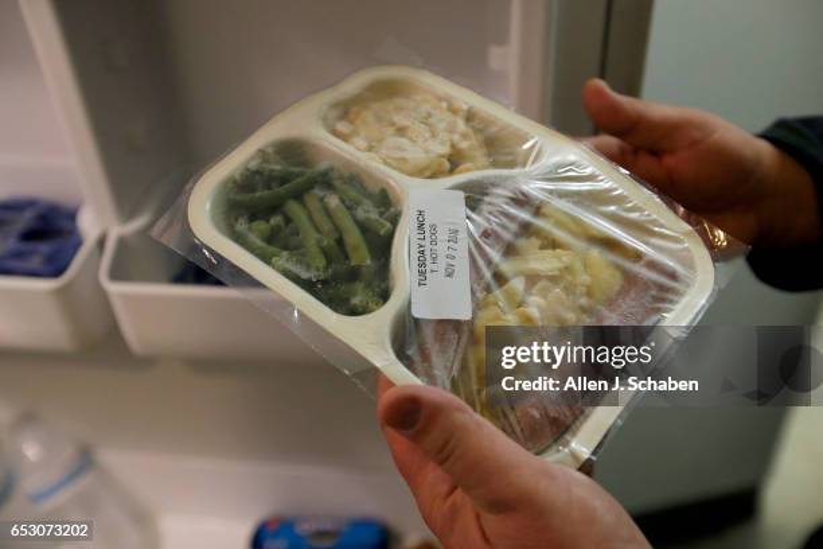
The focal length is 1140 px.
From the viewpoint of this photo, the green bean at column 279, row 193 is 50.0 cm away.
Seen from the camera, the white plastic tray at column 398, row 185 lies at a depth of 50.1 cm.
The camera is separated from the spot at pixel column 732, row 178 by 61.3 cm.
The spot at pixel column 82, row 306 sits 59.8 cm from the camera.
Taking depth into account, the spot at pixel column 803, row 368 and the white plastic tray at column 398, row 185 are 28.4 cm apart.
